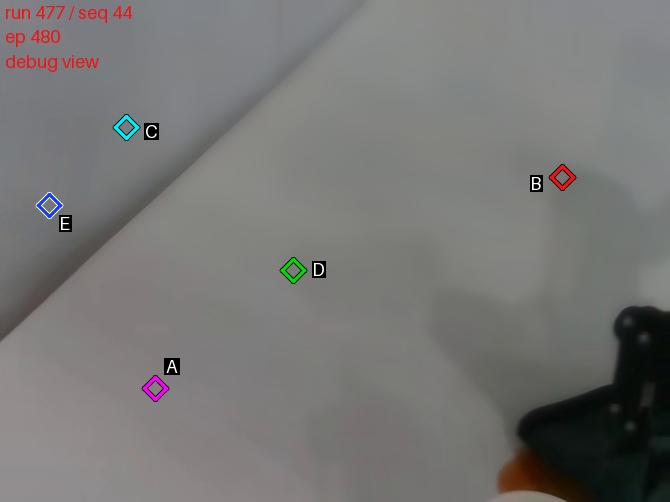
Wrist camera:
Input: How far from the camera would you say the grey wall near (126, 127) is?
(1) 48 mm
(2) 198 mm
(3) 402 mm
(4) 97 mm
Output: 3
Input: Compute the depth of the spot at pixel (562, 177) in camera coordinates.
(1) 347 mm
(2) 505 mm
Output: 2
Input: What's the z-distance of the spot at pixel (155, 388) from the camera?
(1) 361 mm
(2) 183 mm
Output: 1
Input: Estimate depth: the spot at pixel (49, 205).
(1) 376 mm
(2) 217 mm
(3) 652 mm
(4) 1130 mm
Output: 1
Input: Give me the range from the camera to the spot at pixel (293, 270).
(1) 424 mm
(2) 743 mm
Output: 1
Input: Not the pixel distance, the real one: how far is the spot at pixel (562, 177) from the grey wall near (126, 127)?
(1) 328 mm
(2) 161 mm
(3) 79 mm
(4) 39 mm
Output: 1
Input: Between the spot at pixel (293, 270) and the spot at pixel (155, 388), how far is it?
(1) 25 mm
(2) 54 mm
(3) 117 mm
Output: 3
